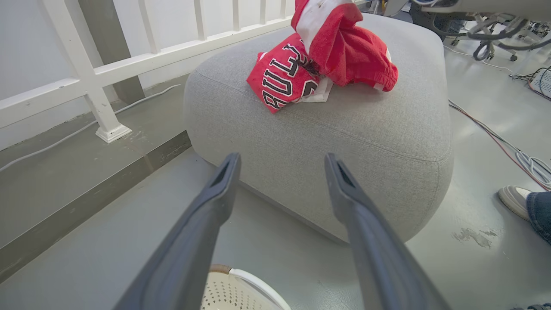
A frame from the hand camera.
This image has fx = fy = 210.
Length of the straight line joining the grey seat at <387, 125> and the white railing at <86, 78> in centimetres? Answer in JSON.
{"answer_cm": 67.2}
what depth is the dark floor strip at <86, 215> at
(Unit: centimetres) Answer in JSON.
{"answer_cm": 48.4}
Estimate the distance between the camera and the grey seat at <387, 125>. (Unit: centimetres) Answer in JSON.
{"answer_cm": 32.3}
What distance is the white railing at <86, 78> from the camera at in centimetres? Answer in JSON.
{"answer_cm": 49.4}
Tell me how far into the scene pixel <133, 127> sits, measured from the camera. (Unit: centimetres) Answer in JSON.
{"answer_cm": 65.0}
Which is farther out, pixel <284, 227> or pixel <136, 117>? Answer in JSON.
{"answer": "pixel <136, 117>"}
